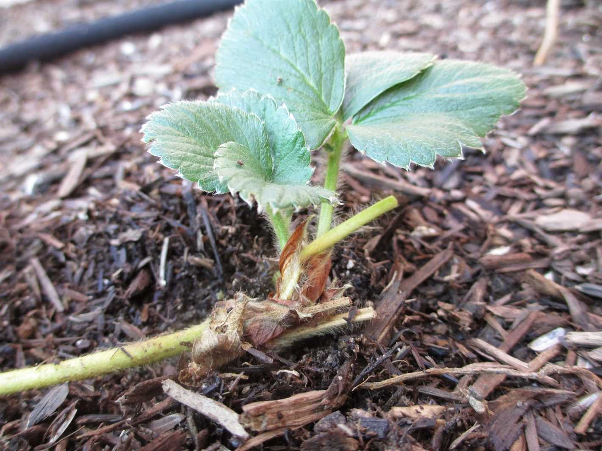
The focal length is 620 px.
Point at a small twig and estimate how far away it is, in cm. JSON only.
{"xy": [463, 370], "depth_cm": 9.1}
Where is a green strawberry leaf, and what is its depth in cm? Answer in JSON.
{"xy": [435, 112], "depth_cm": 10.2}
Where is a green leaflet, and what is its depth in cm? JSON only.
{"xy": [238, 148], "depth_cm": 8.9}
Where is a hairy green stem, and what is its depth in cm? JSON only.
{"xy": [331, 178], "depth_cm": 10.4}
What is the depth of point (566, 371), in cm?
9.2
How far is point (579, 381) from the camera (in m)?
0.092
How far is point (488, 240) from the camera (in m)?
0.116
